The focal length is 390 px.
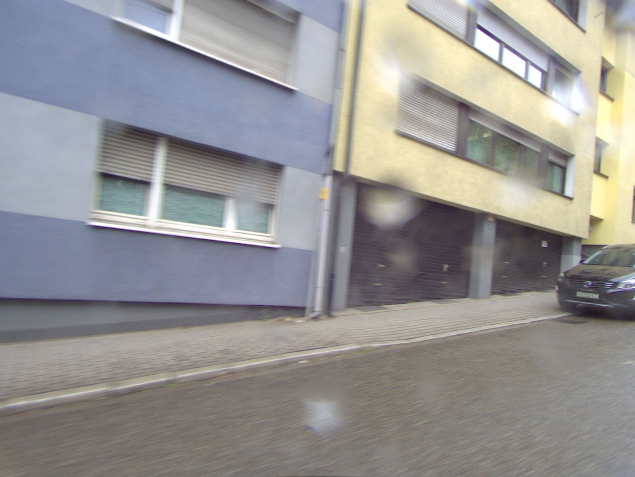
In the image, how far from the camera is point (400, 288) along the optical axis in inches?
370

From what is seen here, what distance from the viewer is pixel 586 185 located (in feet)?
44.9

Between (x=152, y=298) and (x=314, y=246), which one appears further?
(x=314, y=246)

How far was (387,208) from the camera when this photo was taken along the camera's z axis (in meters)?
9.17

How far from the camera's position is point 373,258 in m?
8.95

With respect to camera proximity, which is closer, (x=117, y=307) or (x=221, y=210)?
(x=117, y=307)

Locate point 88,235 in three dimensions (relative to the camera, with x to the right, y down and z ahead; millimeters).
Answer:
(-3183, -33, 5489)

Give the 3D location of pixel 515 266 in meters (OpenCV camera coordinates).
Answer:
(6.18, 0.84, 12.08)

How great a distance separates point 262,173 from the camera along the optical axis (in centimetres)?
710

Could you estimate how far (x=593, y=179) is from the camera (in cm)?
1474

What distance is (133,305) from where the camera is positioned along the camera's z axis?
19.3 feet

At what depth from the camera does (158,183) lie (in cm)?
615

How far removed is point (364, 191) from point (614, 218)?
12299 mm

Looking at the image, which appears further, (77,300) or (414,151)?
(414,151)

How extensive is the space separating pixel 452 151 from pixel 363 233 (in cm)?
319

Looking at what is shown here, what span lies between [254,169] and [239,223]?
968mm

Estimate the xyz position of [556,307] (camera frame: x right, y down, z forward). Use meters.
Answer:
(5.97, 1.64, 9.65)

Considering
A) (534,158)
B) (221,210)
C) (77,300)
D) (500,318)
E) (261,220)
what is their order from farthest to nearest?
(534,158), (500,318), (261,220), (221,210), (77,300)

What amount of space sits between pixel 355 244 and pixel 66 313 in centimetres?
546

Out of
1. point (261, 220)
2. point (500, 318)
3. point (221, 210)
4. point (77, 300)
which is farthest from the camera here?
point (500, 318)

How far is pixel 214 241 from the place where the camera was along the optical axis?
6.47m

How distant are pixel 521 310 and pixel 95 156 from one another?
9052mm

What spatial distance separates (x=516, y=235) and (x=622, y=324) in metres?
4.96
